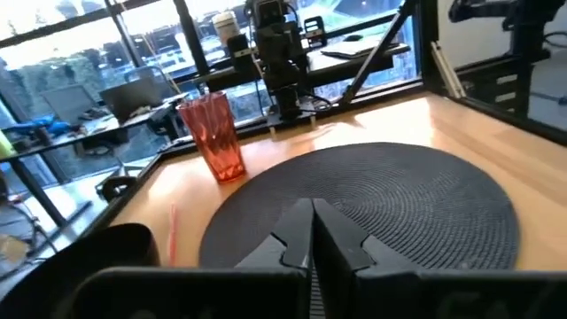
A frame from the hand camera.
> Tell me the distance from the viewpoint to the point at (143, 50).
about 3.25 m
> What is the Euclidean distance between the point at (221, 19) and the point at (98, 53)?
about 2.58 m
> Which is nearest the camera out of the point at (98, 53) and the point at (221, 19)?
the point at (221, 19)
